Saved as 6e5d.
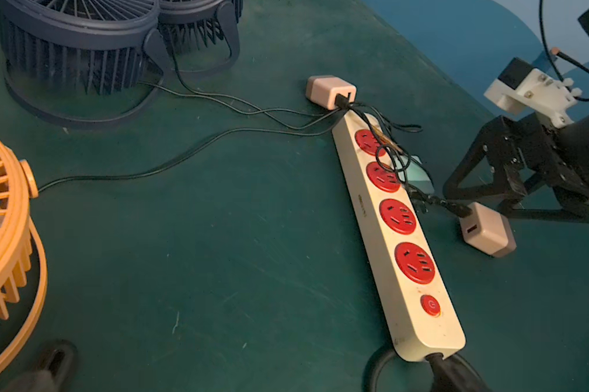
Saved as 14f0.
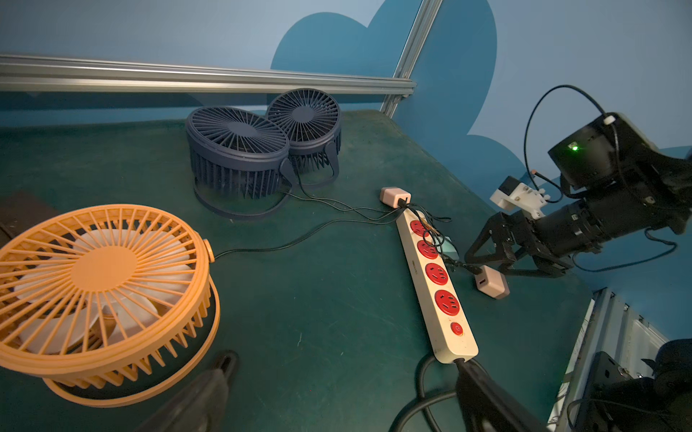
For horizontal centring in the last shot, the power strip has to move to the left.
